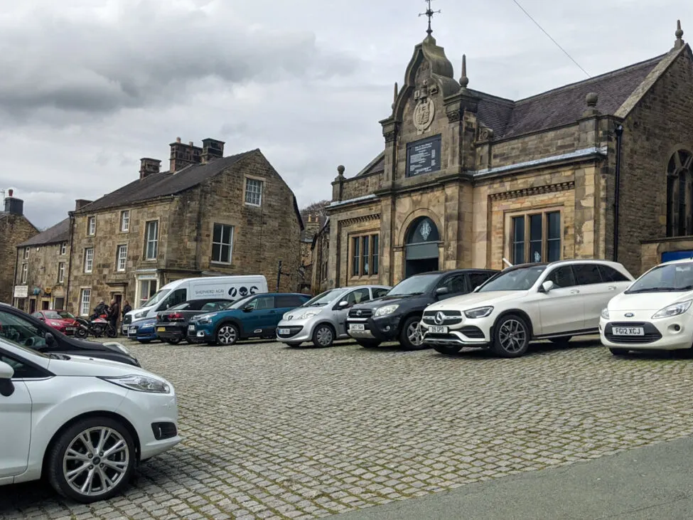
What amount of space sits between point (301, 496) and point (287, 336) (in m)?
12.2

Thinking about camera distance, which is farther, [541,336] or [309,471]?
[541,336]

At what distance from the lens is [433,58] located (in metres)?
26.9

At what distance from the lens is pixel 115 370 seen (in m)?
5.76

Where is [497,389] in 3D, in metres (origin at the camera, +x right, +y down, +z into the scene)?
(2.03, 1.73, 9.21)

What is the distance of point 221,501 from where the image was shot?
5306 millimetres

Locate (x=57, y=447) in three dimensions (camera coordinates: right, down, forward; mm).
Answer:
(-2173, 1409, 5187)

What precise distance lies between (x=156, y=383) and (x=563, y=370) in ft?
22.5

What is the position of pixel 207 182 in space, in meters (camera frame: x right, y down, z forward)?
(-7.84, -4.38, 38.98)

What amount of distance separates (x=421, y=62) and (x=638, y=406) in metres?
22.0

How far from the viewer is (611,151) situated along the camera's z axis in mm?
20898

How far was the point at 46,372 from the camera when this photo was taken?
537 cm

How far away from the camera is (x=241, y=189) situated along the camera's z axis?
40838 mm

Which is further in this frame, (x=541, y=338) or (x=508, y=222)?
(x=508, y=222)

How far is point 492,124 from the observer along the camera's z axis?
26779 millimetres

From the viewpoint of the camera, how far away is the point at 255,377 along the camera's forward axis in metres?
11.7

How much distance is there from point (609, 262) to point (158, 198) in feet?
95.9

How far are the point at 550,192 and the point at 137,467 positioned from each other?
744 inches

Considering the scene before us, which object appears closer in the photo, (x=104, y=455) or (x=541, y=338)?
(x=104, y=455)

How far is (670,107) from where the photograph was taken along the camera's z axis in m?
23.2

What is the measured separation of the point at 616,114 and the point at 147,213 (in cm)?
2689

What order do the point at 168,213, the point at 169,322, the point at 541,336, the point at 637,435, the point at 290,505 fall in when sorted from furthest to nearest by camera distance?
the point at 168,213, the point at 169,322, the point at 541,336, the point at 637,435, the point at 290,505

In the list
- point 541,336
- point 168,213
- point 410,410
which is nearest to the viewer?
point 410,410
